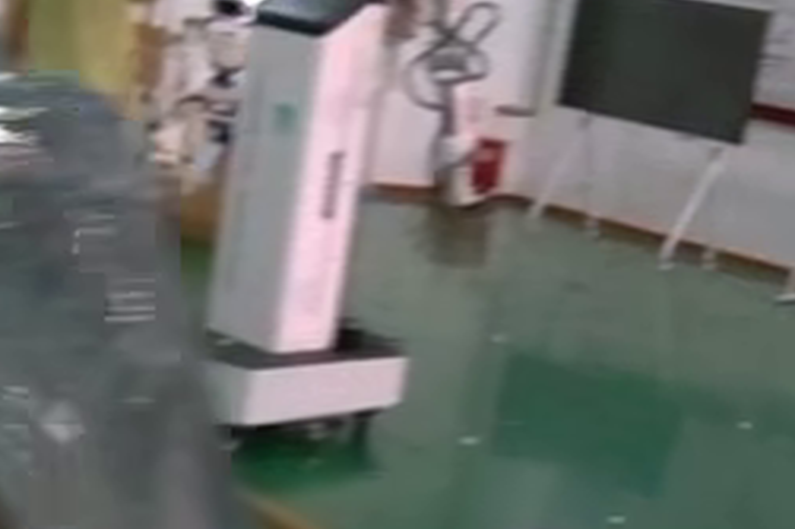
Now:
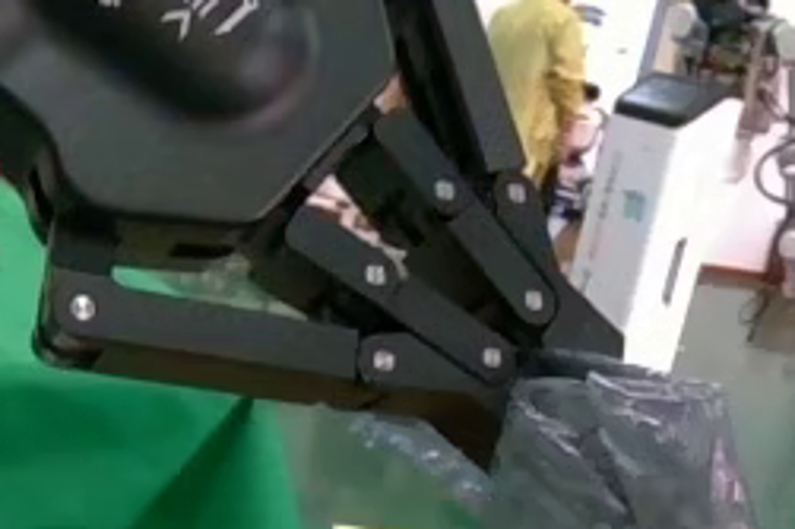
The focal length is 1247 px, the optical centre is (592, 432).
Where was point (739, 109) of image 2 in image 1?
[382, 14]
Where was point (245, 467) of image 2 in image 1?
out of view
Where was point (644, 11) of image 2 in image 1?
out of view
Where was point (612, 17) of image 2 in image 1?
out of view
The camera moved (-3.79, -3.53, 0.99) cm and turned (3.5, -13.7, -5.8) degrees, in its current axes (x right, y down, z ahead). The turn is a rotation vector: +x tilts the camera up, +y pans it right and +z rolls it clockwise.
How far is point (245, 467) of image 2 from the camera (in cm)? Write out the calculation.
Same point in image 1: out of view, so can't triangulate
Depth ≈ 138.6 cm
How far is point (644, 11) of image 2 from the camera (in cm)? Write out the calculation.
Same point in image 1: out of view, so can't triangulate
Depth ≈ 745.3 cm
